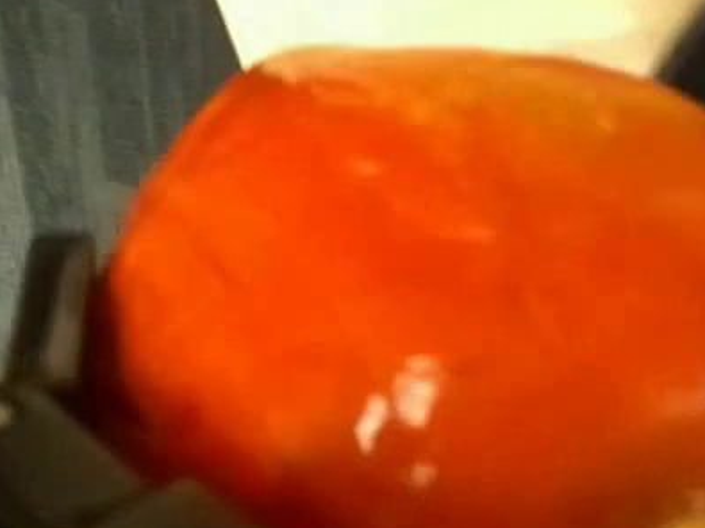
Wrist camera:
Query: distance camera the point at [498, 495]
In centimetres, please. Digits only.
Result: 11.1
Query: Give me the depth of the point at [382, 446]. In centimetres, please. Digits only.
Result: 11.0
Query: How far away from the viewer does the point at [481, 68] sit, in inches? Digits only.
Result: 5.6
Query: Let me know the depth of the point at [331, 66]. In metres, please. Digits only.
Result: 0.142
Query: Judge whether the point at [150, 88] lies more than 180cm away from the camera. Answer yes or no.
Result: no
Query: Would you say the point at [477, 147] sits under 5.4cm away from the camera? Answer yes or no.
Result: no
